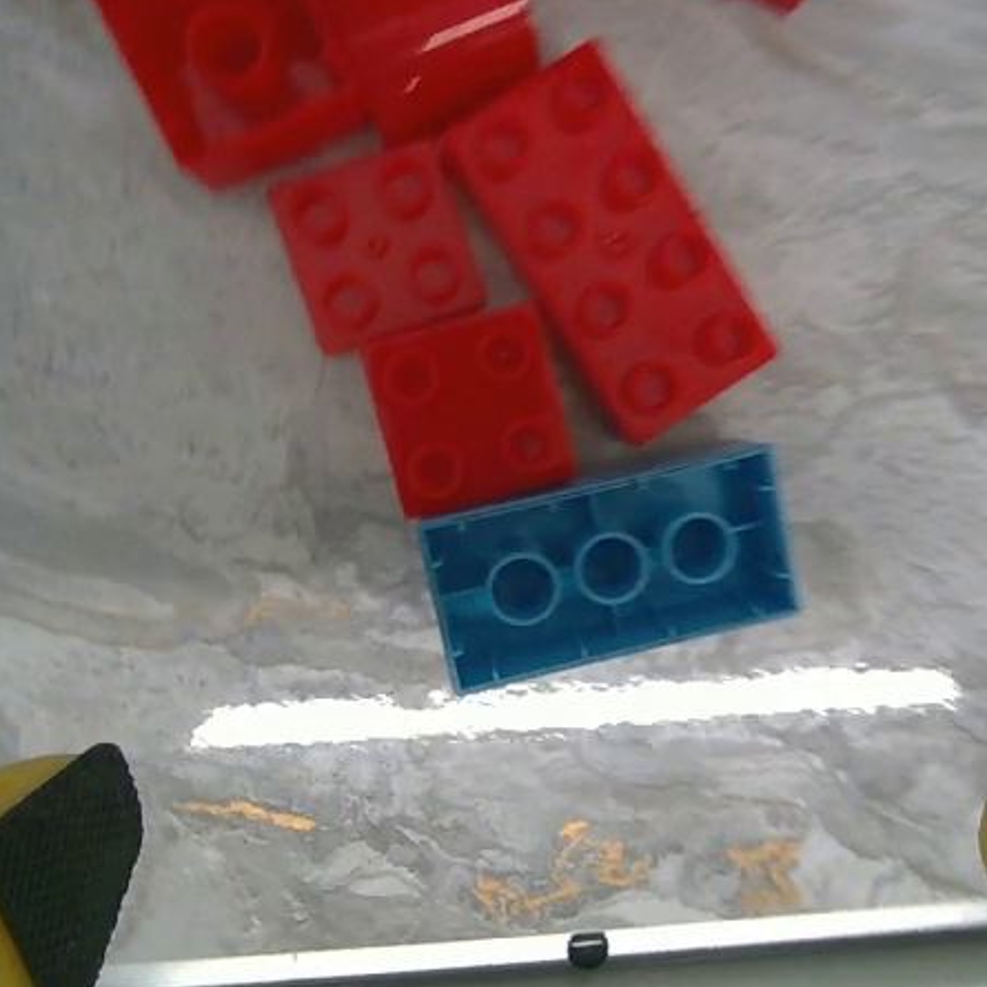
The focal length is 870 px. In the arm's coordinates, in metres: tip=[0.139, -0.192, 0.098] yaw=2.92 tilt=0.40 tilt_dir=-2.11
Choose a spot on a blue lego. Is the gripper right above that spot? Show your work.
Blue lego: at (595, 571)
Where the gripper would land: (505, 653)
Error right in the image ≈ 0.016 m
Error up in the image ≈ 0.014 m
Image right, in the arm's axes = (cos(yaw), sin(yaw)) = (cos(2.92), sin(2.92)) = (-0.976, 0.220)
Image up, in the arm's axes = (-sin(yaw), cos(yaw)) = (-0.220, -0.976)
Move = error right × image right + error up × image up = 0.016 × (-0.976, 0.220) + 0.014 × (-0.220, -0.976) = (-0.019, -0.010) m
Target = tip + move = (0.139, -0.192) + (-0.019, -0.010) = (0.120, -0.202) m
Distance to move = √((-0.019)² + (-0.010)²) = 0.021 m
Lined up (within 0.02 m)? 0.021 ≥ 0.02, so no
